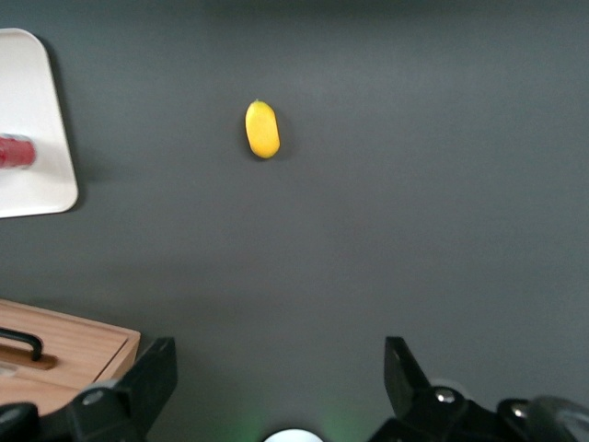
Query: distance from camera to the tray located at (x=37, y=176)?
Result: 0.540 metres.
Query: Is the spot at pixel (x=444, y=329) more in the foreground than the spot at pixel (x=16, y=240)? Return a boolean.
Result: False
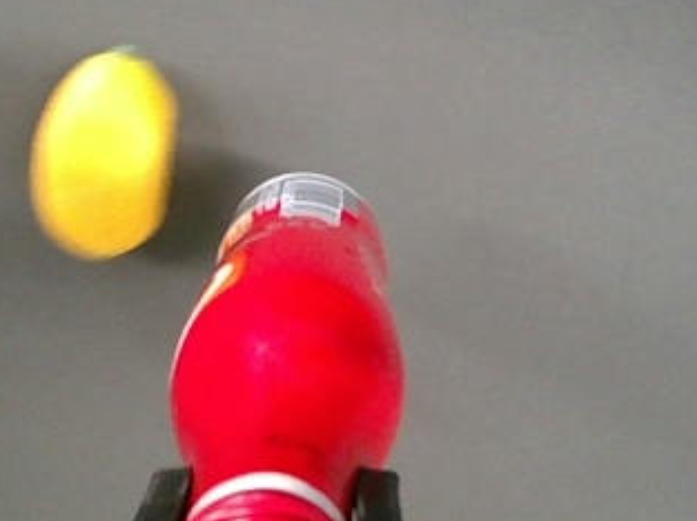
Query: distance from camera to the bottle located at (x=288, y=381)?
Result: 0.154 metres.
